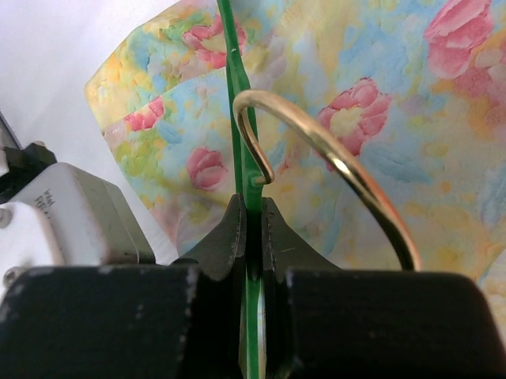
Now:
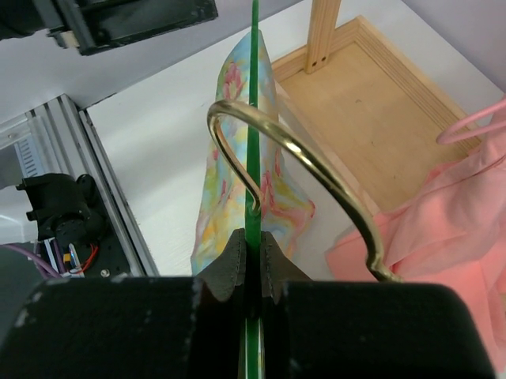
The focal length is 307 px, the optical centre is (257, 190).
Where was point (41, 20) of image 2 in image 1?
moved
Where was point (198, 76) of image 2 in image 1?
out of view
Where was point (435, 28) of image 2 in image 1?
out of view
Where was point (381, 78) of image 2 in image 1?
out of view
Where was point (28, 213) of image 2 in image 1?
out of view
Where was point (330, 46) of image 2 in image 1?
out of view
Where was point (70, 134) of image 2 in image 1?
out of view
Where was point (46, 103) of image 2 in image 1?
out of view
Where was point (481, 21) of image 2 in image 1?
out of view
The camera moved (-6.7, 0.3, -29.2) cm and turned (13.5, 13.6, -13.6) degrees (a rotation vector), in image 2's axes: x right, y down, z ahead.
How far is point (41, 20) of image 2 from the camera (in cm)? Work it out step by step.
Same point in image 1: it moved, so can't triangulate
Estimated depth ≈ 17.9 cm
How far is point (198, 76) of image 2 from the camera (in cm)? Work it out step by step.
Same point in image 1: out of view, so can't triangulate
Estimated depth ≈ 62.5 cm
